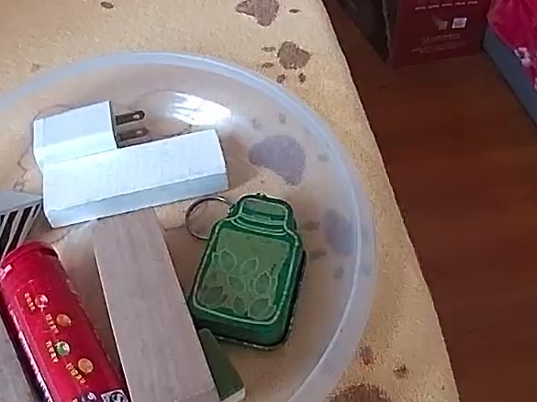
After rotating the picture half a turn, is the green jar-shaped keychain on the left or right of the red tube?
Left.

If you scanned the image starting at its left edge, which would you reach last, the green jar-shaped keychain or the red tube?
The green jar-shaped keychain.

